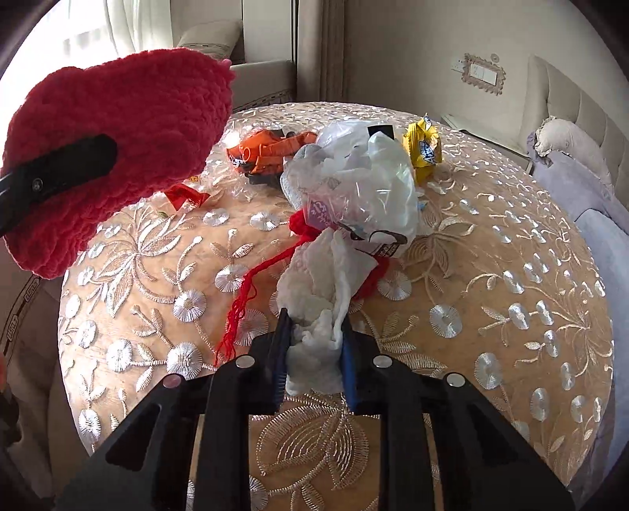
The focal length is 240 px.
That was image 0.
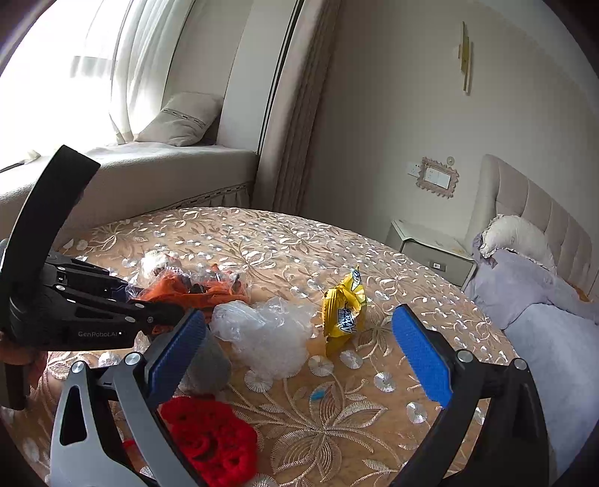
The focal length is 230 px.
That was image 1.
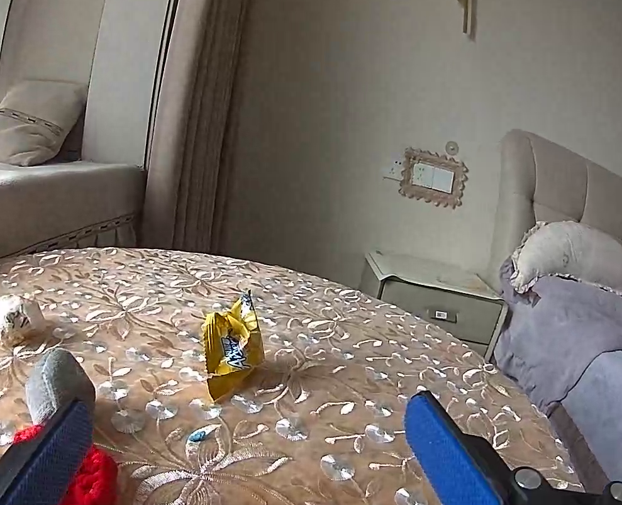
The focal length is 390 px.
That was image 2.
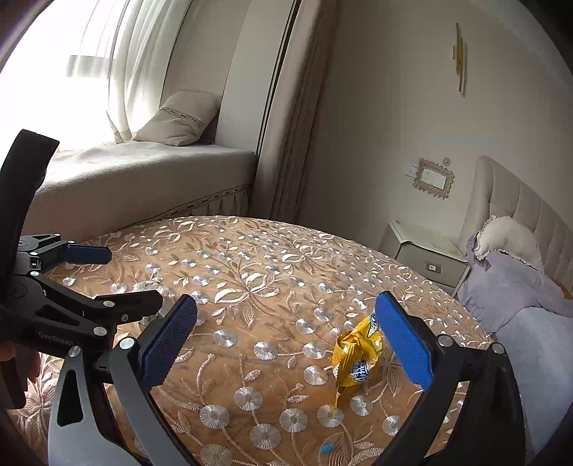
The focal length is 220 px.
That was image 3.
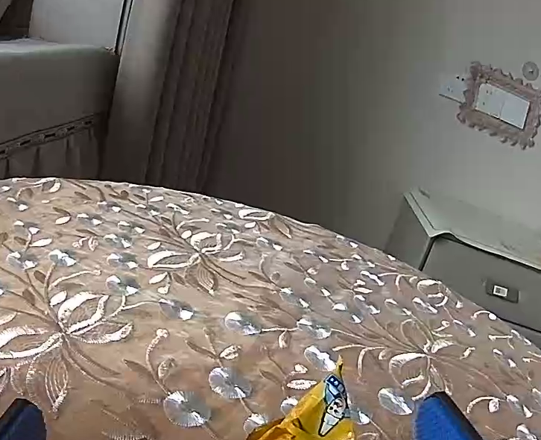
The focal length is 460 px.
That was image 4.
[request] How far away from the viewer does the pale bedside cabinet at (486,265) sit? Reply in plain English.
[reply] Around 990 millimetres.
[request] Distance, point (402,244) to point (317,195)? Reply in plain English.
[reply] 305 millimetres or so.
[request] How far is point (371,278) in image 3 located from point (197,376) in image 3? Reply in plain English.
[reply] Approximately 330 millimetres.
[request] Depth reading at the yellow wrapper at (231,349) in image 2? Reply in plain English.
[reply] The depth is 296 millimetres.
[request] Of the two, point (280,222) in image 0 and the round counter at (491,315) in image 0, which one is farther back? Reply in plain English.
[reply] I'd go with point (280,222) in image 0.
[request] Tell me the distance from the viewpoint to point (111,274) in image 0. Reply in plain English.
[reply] Approximately 152 millimetres.
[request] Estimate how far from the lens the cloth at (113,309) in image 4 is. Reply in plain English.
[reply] That's 276 millimetres.
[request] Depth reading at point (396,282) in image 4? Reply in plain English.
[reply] 427 millimetres or so.
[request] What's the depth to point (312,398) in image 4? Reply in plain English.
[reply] About 162 millimetres.
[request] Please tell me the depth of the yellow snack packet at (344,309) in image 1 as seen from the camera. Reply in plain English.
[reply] The depth is 214 millimetres.
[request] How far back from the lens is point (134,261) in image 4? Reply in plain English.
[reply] Estimated at 339 millimetres.
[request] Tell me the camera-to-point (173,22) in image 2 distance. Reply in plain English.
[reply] Roughly 949 millimetres.
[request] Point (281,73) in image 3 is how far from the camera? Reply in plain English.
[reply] 702 millimetres, roughly.
